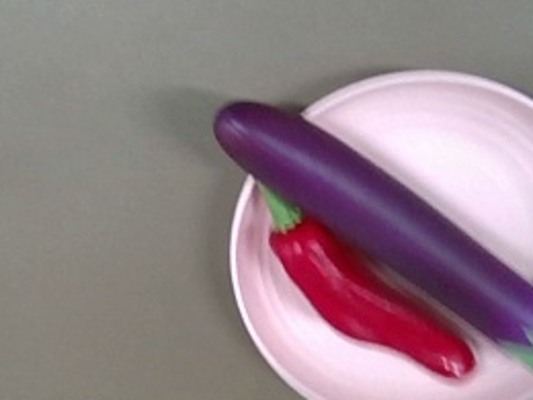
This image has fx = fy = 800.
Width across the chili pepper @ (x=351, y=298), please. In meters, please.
0.035
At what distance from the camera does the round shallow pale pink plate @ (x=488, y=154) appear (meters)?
0.419
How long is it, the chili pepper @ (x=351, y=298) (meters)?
0.126
